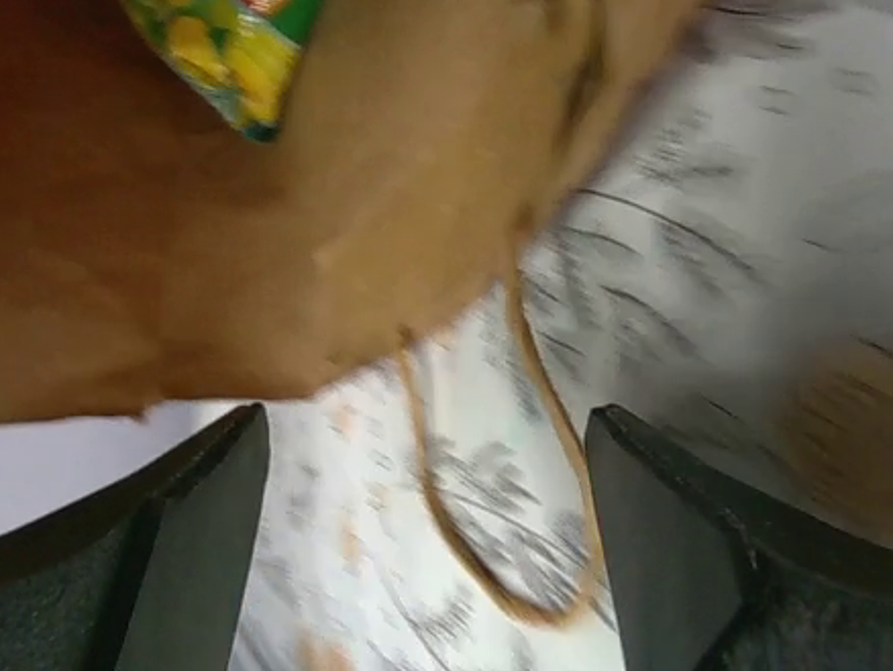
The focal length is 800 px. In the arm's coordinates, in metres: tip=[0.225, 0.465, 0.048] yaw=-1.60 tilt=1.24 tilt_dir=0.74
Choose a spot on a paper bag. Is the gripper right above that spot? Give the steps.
Paper bag: at (27, 231)
Spot straight below the gripper: (584, 408)
Gap right in the image ≈ -0.212 m
Gap up in the image ≈ 0.037 m
Image right, in the arm's axes = (cos(yaw), sin(yaw)) = (cos(-1.60), sin(-1.60)) = (-0.029, -1.000)
Image up, in the arm's axes = (-sin(yaw), cos(yaw)) = (1.000, -0.029)
Move = gap right × image right + gap up × image up = -0.212 × (-0.029, -1.000) + 0.037 × (1.000, -0.029) = (0.043, 0.211) m
Goal = tip + move = (0.225, 0.465) + (0.043, 0.211) = (0.268, 0.676) m
Length of the move = √(0.043² + 0.211²) = 0.215 m
Lined up (within 0.02 m)? 0.215 ≥ 0.02, so no
